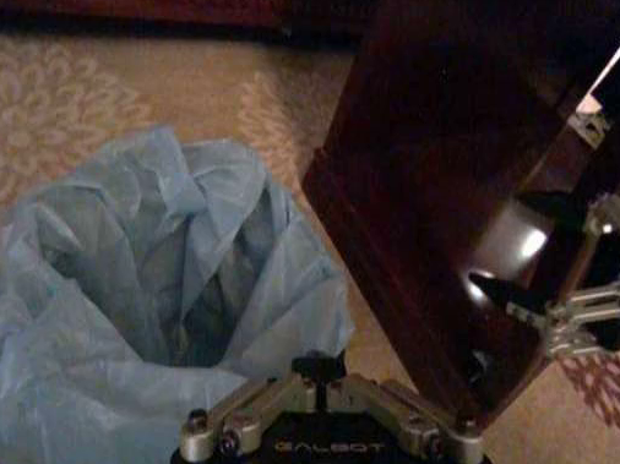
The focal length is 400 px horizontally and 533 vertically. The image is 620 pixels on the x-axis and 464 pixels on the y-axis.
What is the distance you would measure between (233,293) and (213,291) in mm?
19

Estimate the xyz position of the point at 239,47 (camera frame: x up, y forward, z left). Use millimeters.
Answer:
(351, 1007, 179)

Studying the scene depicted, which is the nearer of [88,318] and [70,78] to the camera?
[88,318]

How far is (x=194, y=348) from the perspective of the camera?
39.4 cm

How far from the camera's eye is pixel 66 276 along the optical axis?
257 mm

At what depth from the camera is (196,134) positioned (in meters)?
0.77

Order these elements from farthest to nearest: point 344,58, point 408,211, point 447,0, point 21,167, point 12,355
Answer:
point 344,58
point 408,211
point 447,0
point 21,167
point 12,355

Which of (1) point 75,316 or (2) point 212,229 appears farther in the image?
(2) point 212,229

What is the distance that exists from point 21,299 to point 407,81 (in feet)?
2.22

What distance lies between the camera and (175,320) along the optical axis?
14.82 inches

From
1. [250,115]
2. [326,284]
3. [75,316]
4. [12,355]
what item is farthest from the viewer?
[250,115]

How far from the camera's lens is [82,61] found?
29.62 inches

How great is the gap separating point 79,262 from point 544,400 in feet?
2.55

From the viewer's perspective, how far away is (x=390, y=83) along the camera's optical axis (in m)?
0.72

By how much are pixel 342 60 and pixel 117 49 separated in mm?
626

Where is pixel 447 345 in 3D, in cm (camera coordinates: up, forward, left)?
(-12.9, 60.7, -20.7)

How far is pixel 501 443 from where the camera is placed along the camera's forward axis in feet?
2.09

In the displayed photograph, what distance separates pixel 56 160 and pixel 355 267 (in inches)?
19.87

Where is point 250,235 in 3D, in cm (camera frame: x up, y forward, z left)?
(-0.2, 35.3, 5.3)

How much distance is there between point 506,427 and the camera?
66.1 cm

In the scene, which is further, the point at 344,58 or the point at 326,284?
the point at 344,58

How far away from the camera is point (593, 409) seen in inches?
30.32

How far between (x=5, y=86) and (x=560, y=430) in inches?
41.20
